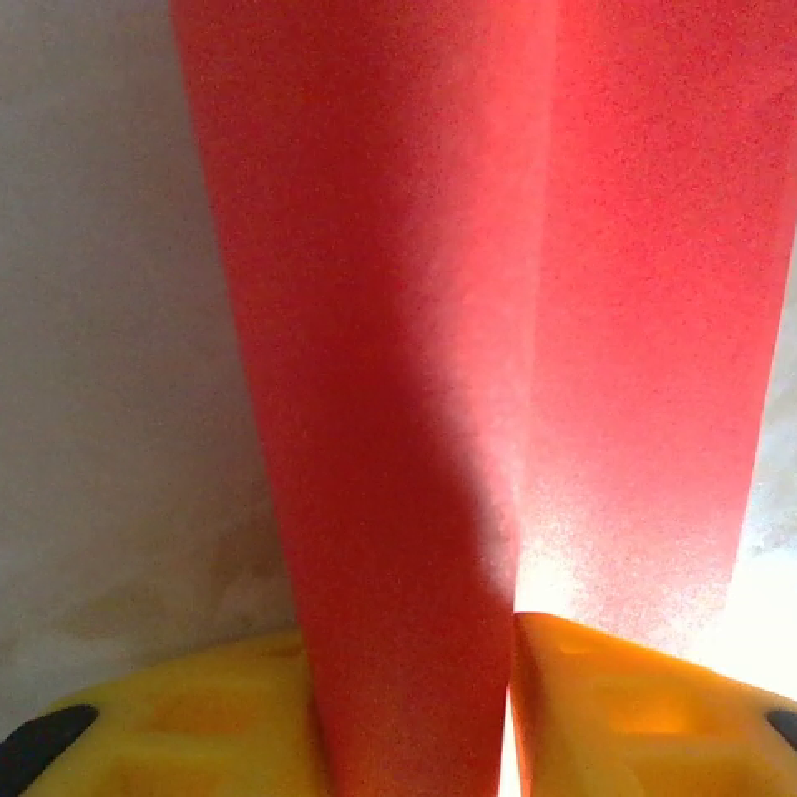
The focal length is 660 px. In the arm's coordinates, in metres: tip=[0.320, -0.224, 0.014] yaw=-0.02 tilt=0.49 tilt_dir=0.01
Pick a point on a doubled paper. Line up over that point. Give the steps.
Doubled paper: pixel (400, 332)
Where the gripper would land: (428, 642)
Gap right in the image ≈ -0.009 m
Gap up in the image ≈ 0.051 m
Image right, in the arm's axes = (cos(yaw), sin(yaw)) = (cos(-0.02), sin(-0.02)) = (1.000, -0.020)
Image up, in the arm's axes = (-sin(yaw), cos(yaw)) = (0.020, 1.000)
Move = gap right * image right + gap up * image up = -0.009 * (1.000, -0.020) + 0.051 * (0.020, 1.000) = (-0.008, 0.051) m
Goal = tip + move = (0.320, -0.224) + (-0.008, 0.051) = (0.312, -0.173) m
Length of the move = sqrt((-0.008)^2 + 0.051^2) = 0.052 m
Lined up before the move (within 0.02 m)? 0.052 >= 0.02, so no
